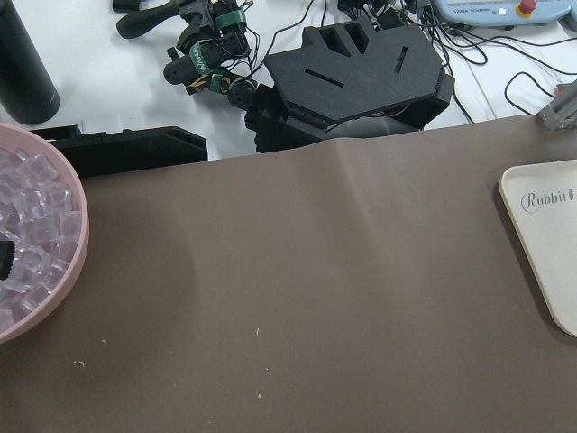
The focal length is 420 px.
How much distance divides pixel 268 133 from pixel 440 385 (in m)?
0.365

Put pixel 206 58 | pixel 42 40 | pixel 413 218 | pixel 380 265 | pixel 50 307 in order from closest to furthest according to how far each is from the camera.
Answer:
1. pixel 50 307
2. pixel 380 265
3. pixel 413 218
4. pixel 206 58
5. pixel 42 40

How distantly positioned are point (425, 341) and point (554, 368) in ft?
0.499

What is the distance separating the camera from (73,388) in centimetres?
37.7

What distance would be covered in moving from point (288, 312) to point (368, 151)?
0.759ft

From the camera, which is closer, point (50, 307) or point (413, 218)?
point (50, 307)

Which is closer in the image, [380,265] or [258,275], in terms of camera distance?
[258,275]

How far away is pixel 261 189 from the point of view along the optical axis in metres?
0.486

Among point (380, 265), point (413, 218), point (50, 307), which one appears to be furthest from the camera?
point (413, 218)

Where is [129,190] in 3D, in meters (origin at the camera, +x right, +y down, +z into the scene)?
(-0.175, -0.031, 0.459)

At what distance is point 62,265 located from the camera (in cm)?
37.1

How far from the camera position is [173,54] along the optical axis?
60.7cm

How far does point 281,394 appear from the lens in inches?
15.92

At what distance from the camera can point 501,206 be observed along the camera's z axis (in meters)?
0.537

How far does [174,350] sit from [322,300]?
0.515 ft

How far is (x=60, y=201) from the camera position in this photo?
1.254ft

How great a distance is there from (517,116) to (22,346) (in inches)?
26.32

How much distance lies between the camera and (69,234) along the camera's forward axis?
373 mm

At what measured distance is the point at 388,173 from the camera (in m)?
0.526

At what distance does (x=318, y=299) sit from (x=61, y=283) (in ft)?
0.801

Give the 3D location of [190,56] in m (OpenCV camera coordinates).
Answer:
(-0.133, -0.220, 0.567)

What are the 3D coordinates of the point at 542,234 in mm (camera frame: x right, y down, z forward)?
(319, 19, 527)

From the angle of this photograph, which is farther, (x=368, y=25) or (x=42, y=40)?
(x=42, y=40)
